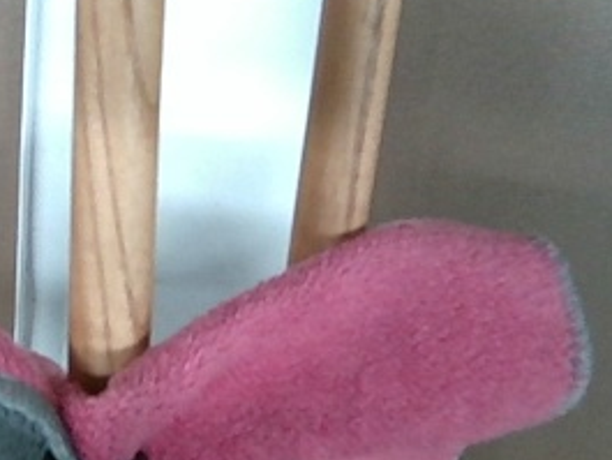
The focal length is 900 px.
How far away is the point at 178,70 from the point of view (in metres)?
0.266

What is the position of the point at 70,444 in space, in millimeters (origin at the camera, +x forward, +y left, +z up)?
(145, 39, -36)

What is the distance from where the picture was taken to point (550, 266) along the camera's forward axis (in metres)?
0.177

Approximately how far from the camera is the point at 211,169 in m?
0.278

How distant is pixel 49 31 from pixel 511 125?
144 mm

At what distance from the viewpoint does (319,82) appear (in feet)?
0.575

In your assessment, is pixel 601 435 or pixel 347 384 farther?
pixel 601 435

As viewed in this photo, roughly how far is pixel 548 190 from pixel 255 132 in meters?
0.095

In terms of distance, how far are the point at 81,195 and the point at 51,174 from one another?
0.126m

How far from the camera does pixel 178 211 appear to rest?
281 millimetres

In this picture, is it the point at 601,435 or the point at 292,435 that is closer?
the point at 292,435

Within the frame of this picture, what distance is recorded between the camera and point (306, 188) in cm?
18.3

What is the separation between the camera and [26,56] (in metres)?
0.259

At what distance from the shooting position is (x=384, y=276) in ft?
0.555

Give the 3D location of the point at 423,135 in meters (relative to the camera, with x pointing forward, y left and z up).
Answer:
(0.287, -0.035, 0.030)

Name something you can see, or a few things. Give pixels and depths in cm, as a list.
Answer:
- pink cloth [352,396]: 17.3 cm
- wooden sticks [116,95]: 14.4 cm
- tray [222,95]: 27.1 cm

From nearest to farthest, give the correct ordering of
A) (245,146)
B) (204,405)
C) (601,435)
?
(204,405) < (245,146) < (601,435)

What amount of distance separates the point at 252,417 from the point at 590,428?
19.4 cm
